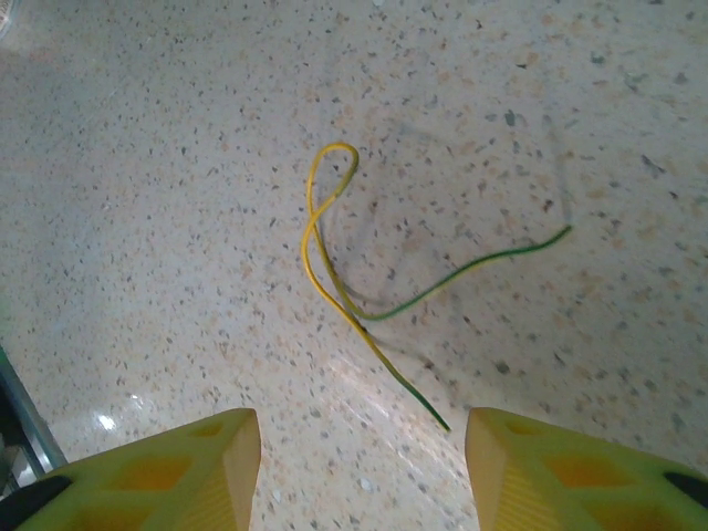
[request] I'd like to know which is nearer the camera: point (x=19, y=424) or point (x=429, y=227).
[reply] point (x=429, y=227)
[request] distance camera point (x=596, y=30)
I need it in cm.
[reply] approx. 11.9 cm
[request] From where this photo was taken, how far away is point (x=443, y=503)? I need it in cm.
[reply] approx. 13.2 cm
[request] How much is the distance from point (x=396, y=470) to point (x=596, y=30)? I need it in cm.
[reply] approx. 14.4 cm
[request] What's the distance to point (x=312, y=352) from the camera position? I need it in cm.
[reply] approx. 16.2 cm
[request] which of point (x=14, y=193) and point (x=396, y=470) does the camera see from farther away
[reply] point (x=14, y=193)
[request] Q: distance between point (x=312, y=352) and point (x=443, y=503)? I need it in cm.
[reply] approx. 6.7 cm
